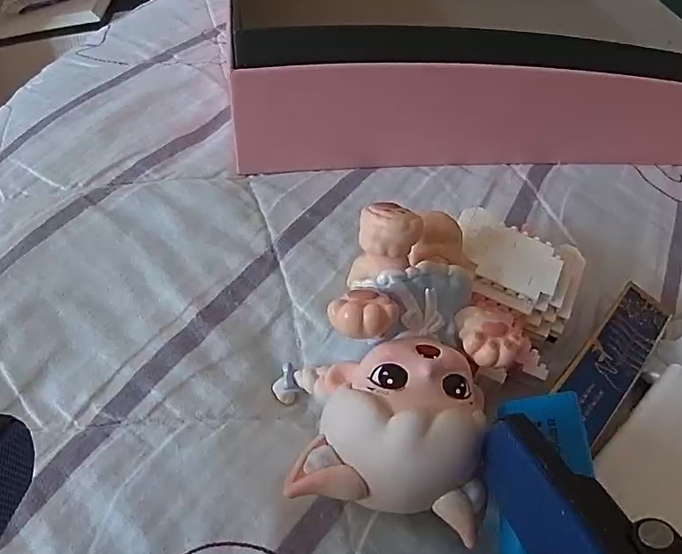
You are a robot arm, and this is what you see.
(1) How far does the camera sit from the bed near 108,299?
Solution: 15.7 centimetres
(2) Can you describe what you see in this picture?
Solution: A doll with animal ears and paws lies on a striped quilted cover beside some white toy bricks and a dark printed box, with a larger box behind it.
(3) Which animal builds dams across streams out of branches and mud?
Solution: The beaver.
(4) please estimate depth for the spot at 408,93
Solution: 18.6 centimetres
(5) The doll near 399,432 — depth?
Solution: 11.0 centimetres
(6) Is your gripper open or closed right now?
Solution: It's open.
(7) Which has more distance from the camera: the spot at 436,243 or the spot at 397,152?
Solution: The spot at 397,152
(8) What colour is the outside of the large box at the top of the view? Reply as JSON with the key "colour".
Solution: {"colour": "pink"}
